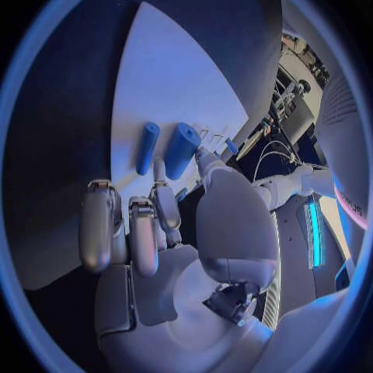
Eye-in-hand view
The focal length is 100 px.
more remote of the thinner cylinder at column 148, row 148 and the thicker cylinder at column 180, row 149 ... the thicker cylinder
the thinner cylinder at column 148, row 148 span ... 2 inches
